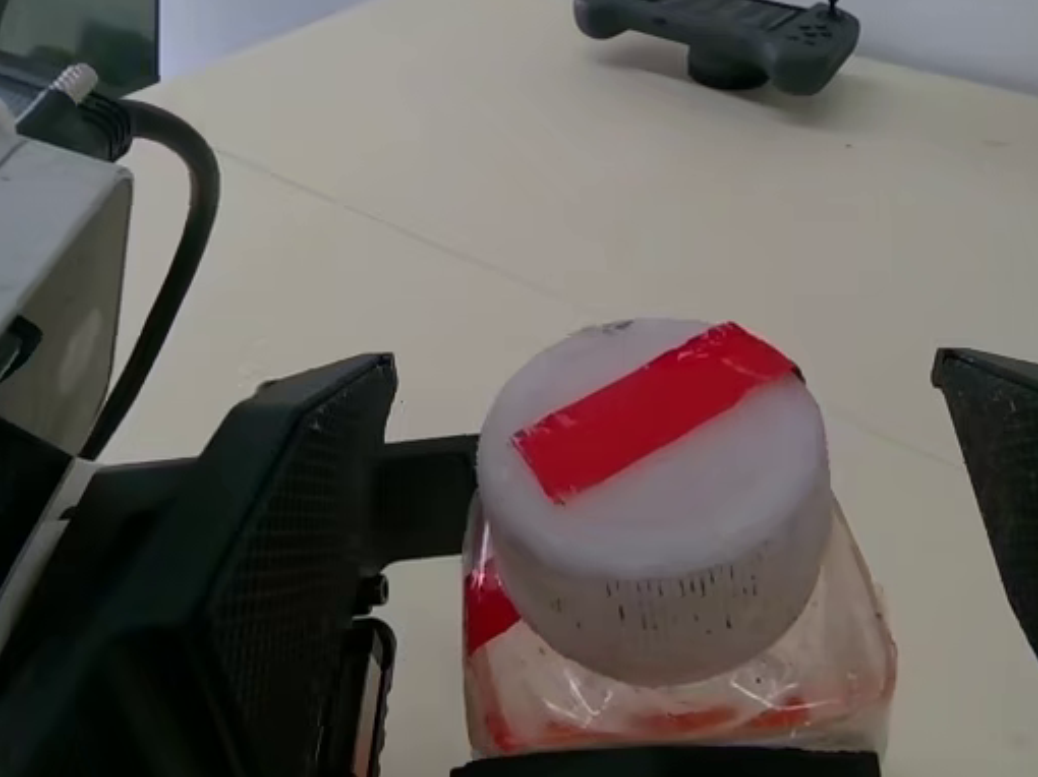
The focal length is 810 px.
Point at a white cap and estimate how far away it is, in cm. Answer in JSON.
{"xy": [674, 568], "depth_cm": 7.7}
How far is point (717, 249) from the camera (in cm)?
43.6
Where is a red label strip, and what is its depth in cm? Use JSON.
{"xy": [585, 444], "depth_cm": 8.5}
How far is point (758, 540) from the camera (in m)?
0.08
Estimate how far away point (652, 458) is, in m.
0.08
